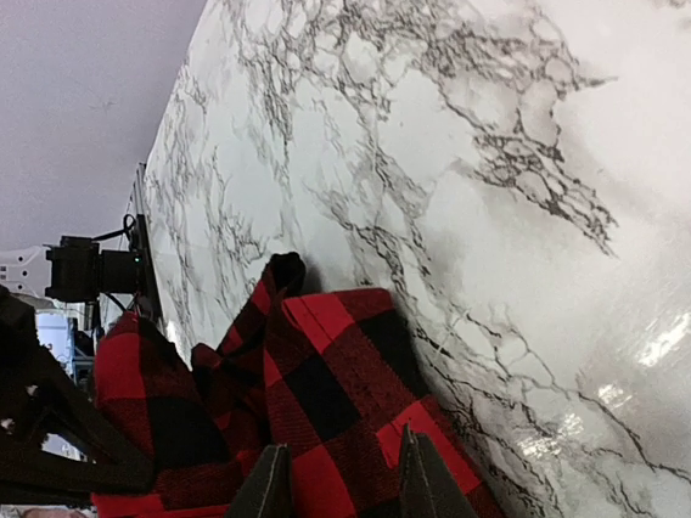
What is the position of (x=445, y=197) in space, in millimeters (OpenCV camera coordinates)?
(41, -25, 167)

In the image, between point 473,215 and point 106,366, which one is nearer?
point 473,215

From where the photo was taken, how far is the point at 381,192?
0.20 metres

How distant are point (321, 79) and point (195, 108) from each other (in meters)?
0.25

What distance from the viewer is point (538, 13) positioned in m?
0.13

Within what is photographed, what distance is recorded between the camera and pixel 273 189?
0.906ft

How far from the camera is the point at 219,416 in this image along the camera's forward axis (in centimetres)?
21.7

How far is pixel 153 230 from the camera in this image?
533mm

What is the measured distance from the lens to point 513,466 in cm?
13.3

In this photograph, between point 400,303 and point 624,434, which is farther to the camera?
point 400,303

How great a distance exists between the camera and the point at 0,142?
504 mm

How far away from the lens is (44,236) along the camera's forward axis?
69.4 centimetres

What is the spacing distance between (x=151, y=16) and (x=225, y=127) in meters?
0.30

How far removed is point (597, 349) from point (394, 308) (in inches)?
3.60

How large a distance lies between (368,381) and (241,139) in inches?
9.37

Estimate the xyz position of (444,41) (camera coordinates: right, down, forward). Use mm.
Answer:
(45, -98, 169)

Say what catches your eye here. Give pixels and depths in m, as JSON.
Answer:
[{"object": "checked cloth", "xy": [341, 387], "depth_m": 0.166}]

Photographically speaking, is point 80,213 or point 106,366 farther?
point 80,213
